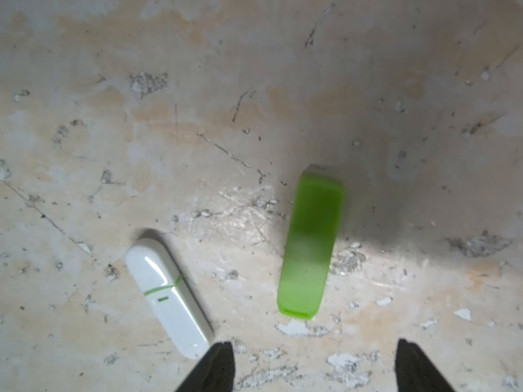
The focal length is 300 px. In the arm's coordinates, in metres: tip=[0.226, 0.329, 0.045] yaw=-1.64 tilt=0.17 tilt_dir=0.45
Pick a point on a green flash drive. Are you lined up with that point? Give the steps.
Green flash drive: at (308, 244)
Where the gripper would land: (310, 304)
Gap right in the image ≈ -0.001 m
Gap up in the image ≈ 0.026 m
Image right, in the arm's axes = (cos(yaw), sin(yaw)) = (cos(-1.64), sin(-1.64)) = (-0.069, -0.998)
Image up, in the arm's axes = (-sin(yaw), cos(yaw)) = (0.998, -0.069)
Move = gap right * image right + gap up * image up = -0.001 * (-0.069, -0.998) + 0.026 * (0.998, -0.069) = (0.026, -0.001) m
Target = tip + move = (0.226, 0.329) + (0.026, -0.001) = (0.252, 0.328) m
Distance to move = sqrt(0.026^2 + (-0.001)^2) = 0.026 m
Lined up (within 0.02 m)? 0.026 >= 0.02, so no
